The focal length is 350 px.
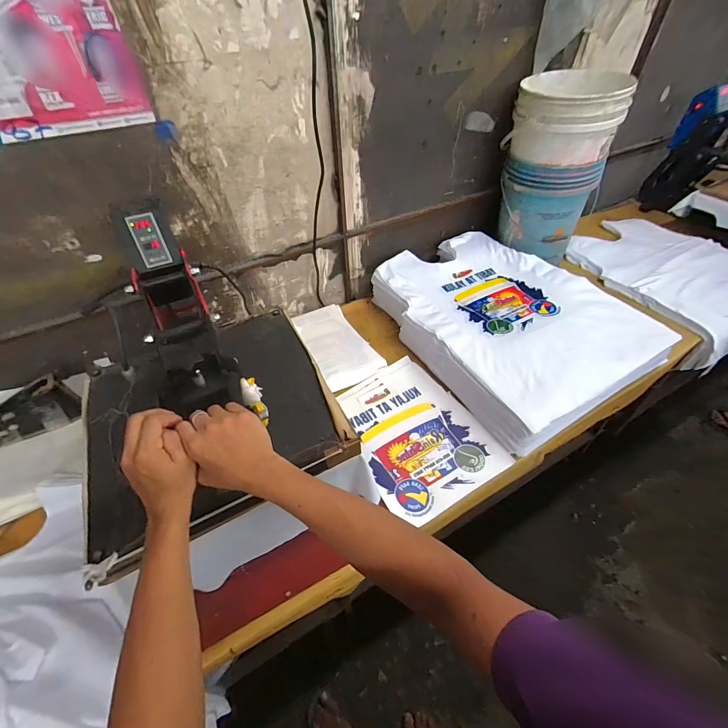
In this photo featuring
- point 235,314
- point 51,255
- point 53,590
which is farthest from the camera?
point 235,314

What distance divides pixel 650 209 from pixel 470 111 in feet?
5.006

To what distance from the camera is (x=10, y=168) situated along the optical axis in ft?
2.200

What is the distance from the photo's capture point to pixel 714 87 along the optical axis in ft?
5.882

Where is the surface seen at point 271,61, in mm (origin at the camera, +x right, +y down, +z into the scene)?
(-203, -665, 772)

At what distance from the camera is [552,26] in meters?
1.044

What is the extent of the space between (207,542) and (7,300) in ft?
2.335

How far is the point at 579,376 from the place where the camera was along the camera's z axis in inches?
33.24

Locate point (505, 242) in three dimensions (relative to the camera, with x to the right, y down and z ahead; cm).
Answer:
(54.3, -46.7, 134.6)

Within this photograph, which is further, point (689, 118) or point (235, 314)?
point (689, 118)

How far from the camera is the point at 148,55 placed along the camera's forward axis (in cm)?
66.7

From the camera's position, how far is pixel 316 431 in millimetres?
565

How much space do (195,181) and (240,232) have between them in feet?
0.521

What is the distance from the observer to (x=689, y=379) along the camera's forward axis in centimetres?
126.8

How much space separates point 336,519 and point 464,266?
3.462 ft

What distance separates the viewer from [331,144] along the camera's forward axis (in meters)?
0.939

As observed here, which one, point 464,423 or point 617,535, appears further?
point 617,535

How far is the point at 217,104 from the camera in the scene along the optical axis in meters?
0.768

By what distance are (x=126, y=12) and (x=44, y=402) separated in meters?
0.818

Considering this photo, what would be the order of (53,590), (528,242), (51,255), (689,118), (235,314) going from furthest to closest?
(689,118) → (528,242) → (235,314) → (51,255) → (53,590)

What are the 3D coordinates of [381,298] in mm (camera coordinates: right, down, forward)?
(61, -229, 1226)

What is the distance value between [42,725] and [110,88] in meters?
1.076

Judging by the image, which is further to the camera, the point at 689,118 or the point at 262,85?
the point at 689,118
